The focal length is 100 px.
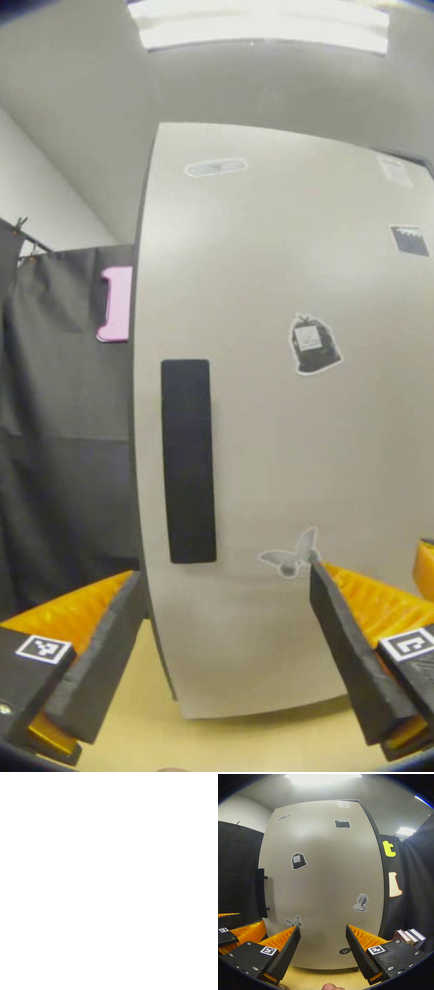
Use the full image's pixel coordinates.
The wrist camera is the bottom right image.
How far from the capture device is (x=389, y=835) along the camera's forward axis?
1061 millimetres

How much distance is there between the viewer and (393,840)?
98.7cm

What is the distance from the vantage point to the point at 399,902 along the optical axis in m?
0.705

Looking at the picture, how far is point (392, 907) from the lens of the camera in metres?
0.712

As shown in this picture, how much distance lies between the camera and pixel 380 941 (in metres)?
0.078

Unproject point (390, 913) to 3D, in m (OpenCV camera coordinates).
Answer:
(0.604, 0.327, 0.698)

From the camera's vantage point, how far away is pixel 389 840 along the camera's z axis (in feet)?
3.288

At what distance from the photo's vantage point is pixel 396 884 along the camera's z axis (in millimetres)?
783

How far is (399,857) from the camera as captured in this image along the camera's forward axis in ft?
2.874

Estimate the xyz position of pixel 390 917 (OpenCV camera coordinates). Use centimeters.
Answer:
(60.4, 36.5, 68.6)

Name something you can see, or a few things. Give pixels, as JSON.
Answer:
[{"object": "handle", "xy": [260, 892]}]
